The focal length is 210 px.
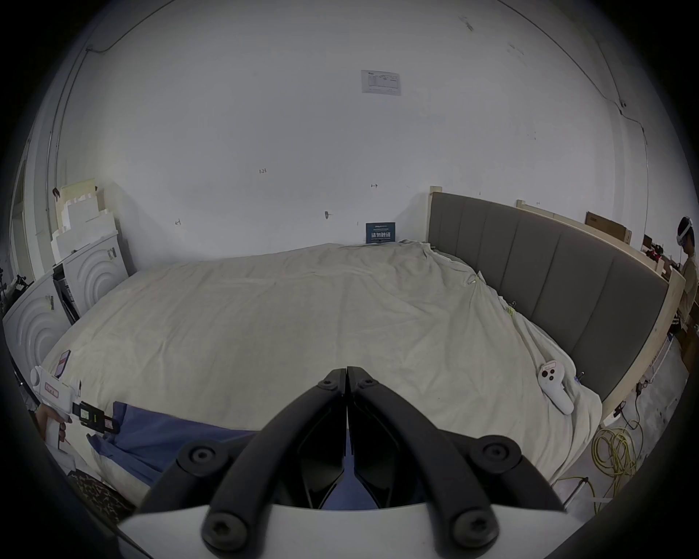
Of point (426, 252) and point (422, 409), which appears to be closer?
point (422, 409)

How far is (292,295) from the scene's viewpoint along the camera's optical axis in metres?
0.66

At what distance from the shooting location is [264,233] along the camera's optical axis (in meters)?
1.11

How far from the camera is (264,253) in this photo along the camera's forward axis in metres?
1.16

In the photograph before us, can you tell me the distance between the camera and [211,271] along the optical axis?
885 millimetres

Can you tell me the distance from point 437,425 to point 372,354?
0.675 ft

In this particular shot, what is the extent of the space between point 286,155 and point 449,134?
3.156 ft

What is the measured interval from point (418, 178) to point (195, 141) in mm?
1338

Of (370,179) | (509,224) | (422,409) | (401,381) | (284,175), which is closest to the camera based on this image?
(422,409)

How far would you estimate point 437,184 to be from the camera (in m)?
1.09

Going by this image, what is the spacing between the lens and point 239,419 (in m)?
0.29

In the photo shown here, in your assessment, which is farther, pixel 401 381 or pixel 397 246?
pixel 397 246

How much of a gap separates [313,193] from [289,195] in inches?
5.30

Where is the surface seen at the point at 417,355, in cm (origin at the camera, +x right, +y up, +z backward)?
(14.8, -16.5, -41.8)

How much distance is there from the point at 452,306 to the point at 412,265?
12.12 inches

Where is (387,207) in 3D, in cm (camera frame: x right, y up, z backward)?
(21.6, 41.8, -113.0)

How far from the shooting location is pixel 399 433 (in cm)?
5.3

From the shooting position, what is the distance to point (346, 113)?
86.9 centimetres

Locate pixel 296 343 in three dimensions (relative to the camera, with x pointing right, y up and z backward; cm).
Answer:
(-12.6, -15.2, -46.6)

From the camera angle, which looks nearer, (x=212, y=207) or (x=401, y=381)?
(x=401, y=381)

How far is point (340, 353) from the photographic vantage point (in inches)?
17.28

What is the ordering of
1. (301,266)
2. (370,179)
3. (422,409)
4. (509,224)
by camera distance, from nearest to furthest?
(422,409)
(509,224)
(301,266)
(370,179)

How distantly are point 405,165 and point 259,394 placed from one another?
1213 millimetres
